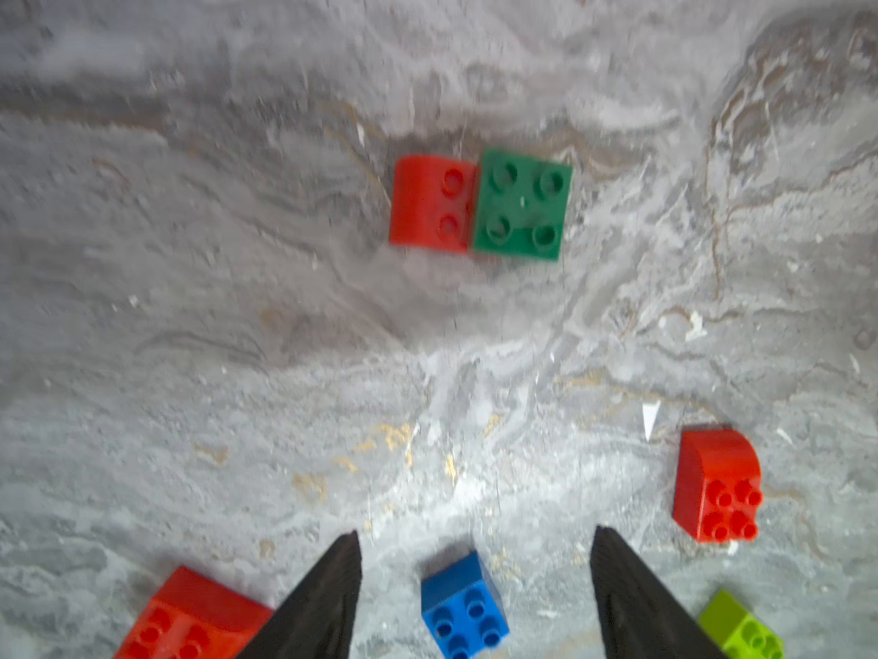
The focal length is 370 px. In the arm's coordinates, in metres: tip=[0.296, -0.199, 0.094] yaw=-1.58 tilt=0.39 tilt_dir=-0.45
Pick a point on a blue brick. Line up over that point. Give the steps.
Blue brick: pixel (462, 612)
Going straight down, the gripper lands at: (447, 430)
Gap right in the image ≈ 0.004 m
Gap up in the image ≈ -0.074 m
Image right, in the arm's axes = (cos(yaw), sin(yaw)) = (cos(-1.58), sin(-1.58)) = (-0.009, -1.000)
Image up, in the arm's axes = (-sin(yaw), cos(yaw)) = (1.000, -0.009)
Move = gap right · image right + gap up · image up = 0.004 · (-0.009, -1.000) + (-0.074) · (1.000, -0.009) = (-0.074, -0.003) m
Goal = tip + move = (0.296, -0.199) + (-0.074, -0.003) = (0.222, -0.202) m
Distance to move = √((-0.074)² + (-0.003)²) = 0.074 m
Lined up to begin with (within 0.02 m)? 0.074 ≥ 0.02, so no
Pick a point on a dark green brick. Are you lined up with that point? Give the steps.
Dark green brick: pixel (524, 186)
Going straight down, the gripper lands at: (447, 430)
Gap right in the image ≈ 0.024 m
Gap up in the image ≈ 0.094 m
Image right, in the arm's axes = (cos(yaw), sin(yaw)) = (cos(-1.58), sin(-1.58)) = (-0.009, -1.000)
Image up, in the arm's axes = (-sin(yaw), cos(yaw)) = (1.000, -0.009)
Move = gap right · image right + gap up · image up = 0.024 · (-0.009, -1.000) + 0.094 · (1.000, -0.009) = (0.094, -0.025) m
Goal = tip + move = (0.296, -0.199) + (0.094, -0.025) = (0.390, -0.224) m
Distance to move = √(0.094² + (-0.025)²) = 0.097 m
Lined up (within 0.02 m)? 0.097 ≥ 0.02, so no
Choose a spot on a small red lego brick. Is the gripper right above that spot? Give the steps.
Small red lego brick: pixel (718, 497)
Going straight down, the gripper lands at: (447, 430)
Gap right in the image ≈ 0.126 m
Gap up in the image ≈ -0.031 m
Image right, in the arm's axes = (cos(yaw), sin(yaw)) = (cos(-1.58), sin(-1.58)) = (-0.009, -1.000)
Image up, in the arm's axes = (-sin(yaw), cos(yaw)) = (1.000, -0.009)
Move = gap right · image right + gap up · image up = 0.126 · (-0.009, -1.000) + (-0.031) · (1.000, -0.009) = (-0.032, -0.126) m
Goal = tip + move = (0.296, -0.199) + (-0.032, -0.126) = (0.264, -0.325) m
Distance to move = √((-0.032)² + (-0.126)²) = 0.130 m
Lined up (within 0.02 m)? 0.130 ≥ 0.02, so no
